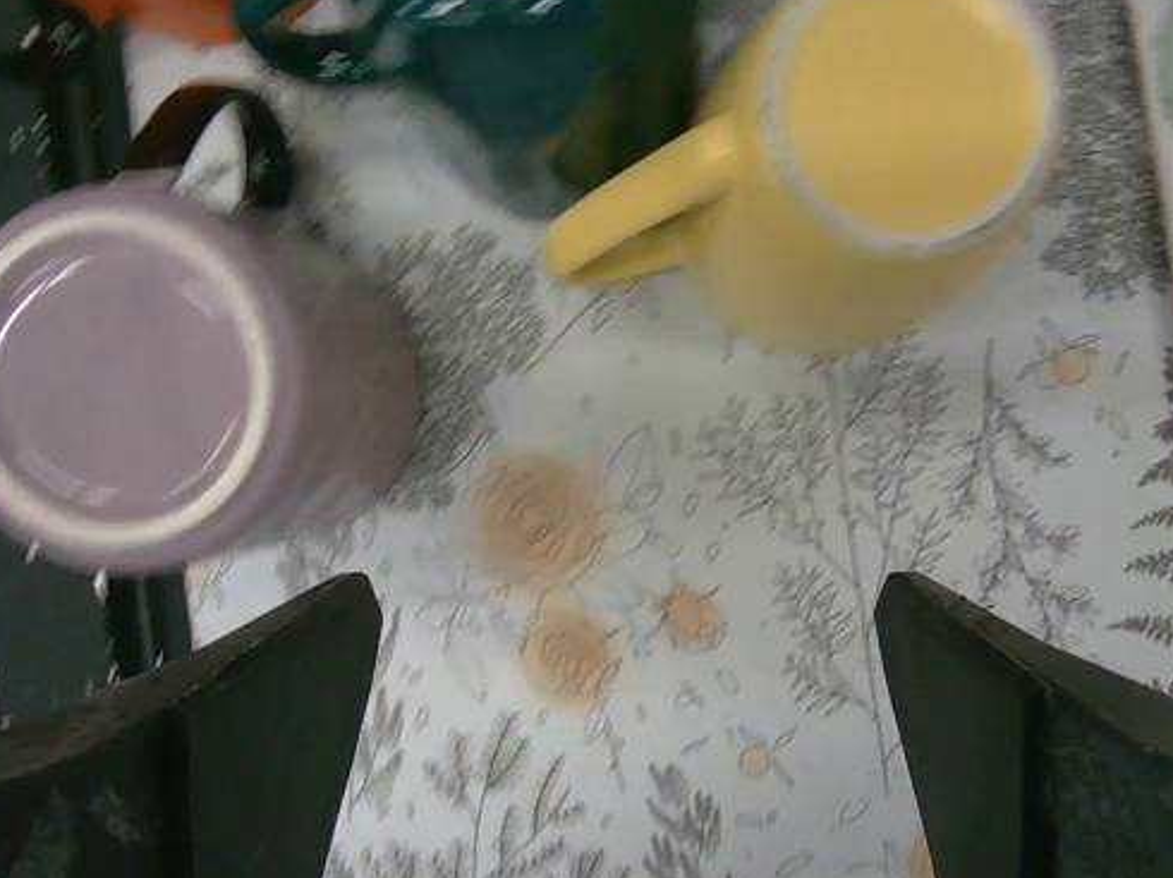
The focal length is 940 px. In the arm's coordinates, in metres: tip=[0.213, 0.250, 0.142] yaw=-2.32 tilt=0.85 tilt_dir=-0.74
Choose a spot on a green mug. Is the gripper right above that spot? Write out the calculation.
Green mug: pixel (535, 13)
Going straight down, the gripper lands at: (630, 534)
Offset right in the image ≈ -0.014 m
Offset up in the image ≈ 0.102 m
Image right, in the arm's axes = (cos(yaw), sin(yaw)) = (cos(-2.32), sin(-2.32)) = (-0.681, -0.732)
Image up, in the arm's axes = (-sin(yaw), cos(yaw)) = (0.732, -0.681)
Move = offset right × image right + offset up × image up = -0.014 × (-0.681, -0.732) + 0.102 × (0.732, -0.681) = (0.084, -0.059) m
Goal = tip + move = (0.213, 0.250) + (0.084, -0.059) = (0.297, 0.191) m
Distance to move = √(0.084² + (-0.059)²) = 0.103 m
Lined up (within 0.02 m)? 0.103 ≥ 0.02, so no
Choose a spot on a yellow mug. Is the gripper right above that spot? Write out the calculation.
Yellow mug: pixel (865, 159)
Going straight down, the gripper lands at: (630, 534)
Offset right in the image ≈ 0.045 m
Offset up in the image ≈ 0.077 m
Image right, in the arm's axes = (cos(yaw), sin(yaw)) = (cos(-2.32), sin(-2.32)) = (-0.681, -0.732)
Image up, in the arm's axes = (-sin(yaw), cos(yaw)) = (0.732, -0.681)
Move = offset right × image right + offset up × image up = 0.045 × (-0.681, -0.732) + 0.077 × (0.732, -0.681) = (0.026, -0.085) m
Goal = tip + move = (0.213, 0.250) + (0.026, -0.085) = (0.239, 0.165) m
Distance to move = √(0.026² + (-0.085)²) = 0.089 m
Lined up (within 0.02 m)? 0.089 ≥ 0.02, so no
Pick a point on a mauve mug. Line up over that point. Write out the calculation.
Mauve mug: pixel (168, 383)
Going straight down, the gripper lands at: (630, 534)
Offset right in the image ≈ -0.096 m
Offset up in the image ≈ 0.040 m
Image right, in the arm's axes = (cos(yaw), sin(yaw)) = (cos(-2.32), sin(-2.32)) = (-0.681, -0.732)
Image up, in the arm's axes = (-sin(yaw), cos(yaw)) = (0.732, -0.681)
Move = offset right × image right + offset up × image up = -0.096 × (-0.681, -0.732) + 0.040 × (0.732, -0.681) = (0.095, 0.043) m
Goal = tip + move = (0.213, 0.250) + (0.095, 0.043) = (0.308, 0.293) m
Distance to move = √(0.095² + 0.043²) = 0.104 m
Lined up before moving (within 0.02 m)? 0.104 ≥ 0.02, so no
